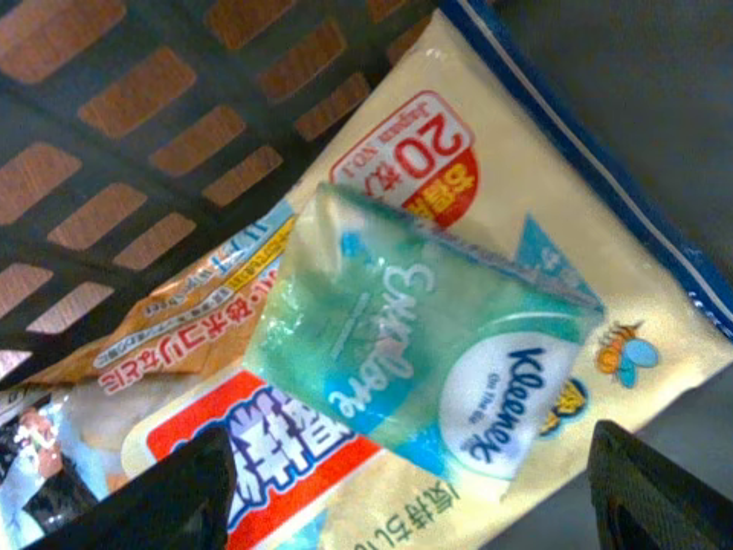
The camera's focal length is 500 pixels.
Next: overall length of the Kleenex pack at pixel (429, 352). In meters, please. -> approximately 0.071 metres
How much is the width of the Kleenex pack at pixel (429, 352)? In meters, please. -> approximately 0.050 metres
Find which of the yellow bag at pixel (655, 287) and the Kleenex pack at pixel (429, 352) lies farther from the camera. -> the yellow bag
